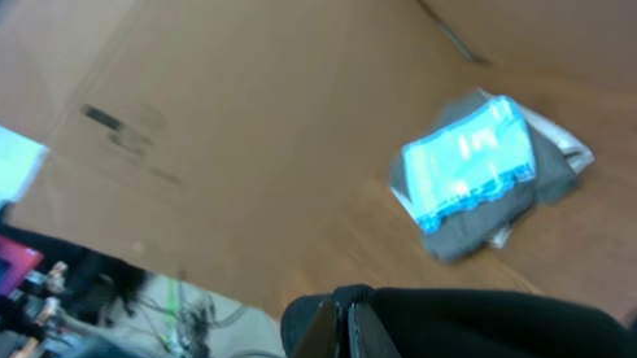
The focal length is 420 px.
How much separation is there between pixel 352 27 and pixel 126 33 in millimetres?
439

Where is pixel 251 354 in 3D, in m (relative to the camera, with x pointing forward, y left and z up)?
(2.109, 0.328, -0.865)

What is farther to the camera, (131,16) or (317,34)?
(317,34)

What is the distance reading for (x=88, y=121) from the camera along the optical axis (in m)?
0.73

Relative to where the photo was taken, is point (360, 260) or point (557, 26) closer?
point (557, 26)

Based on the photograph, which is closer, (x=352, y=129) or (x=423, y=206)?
(x=423, y=206)

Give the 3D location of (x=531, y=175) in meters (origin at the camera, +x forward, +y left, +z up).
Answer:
(0.636, -0.332, 0.005)

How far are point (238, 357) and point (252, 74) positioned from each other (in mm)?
1755

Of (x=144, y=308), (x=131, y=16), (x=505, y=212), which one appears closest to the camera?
(x=505, y=212)

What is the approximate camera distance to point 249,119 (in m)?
0.86

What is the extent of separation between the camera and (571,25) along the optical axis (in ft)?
2.09

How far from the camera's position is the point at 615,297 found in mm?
529

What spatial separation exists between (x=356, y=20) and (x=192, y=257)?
61.0 cm

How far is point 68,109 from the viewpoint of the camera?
70.8 cm

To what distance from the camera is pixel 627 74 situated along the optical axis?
2.120 ft

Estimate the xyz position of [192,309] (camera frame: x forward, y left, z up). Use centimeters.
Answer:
(254.5, 73.8, -76.9)

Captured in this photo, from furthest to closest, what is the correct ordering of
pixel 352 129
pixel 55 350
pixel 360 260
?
pixel 55 350 > pixel 352 129 > pixel 360 260

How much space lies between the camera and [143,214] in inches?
32.18

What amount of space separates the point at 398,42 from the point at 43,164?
737mm

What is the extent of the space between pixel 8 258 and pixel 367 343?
2872 millimetres

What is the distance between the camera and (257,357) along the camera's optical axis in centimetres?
206.7

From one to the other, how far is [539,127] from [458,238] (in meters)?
0.24

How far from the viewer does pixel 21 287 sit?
2.31 metres
